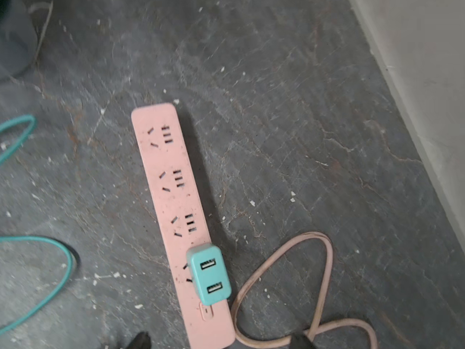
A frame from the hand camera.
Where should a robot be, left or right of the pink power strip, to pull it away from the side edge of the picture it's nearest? Right
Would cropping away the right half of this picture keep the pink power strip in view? Yes
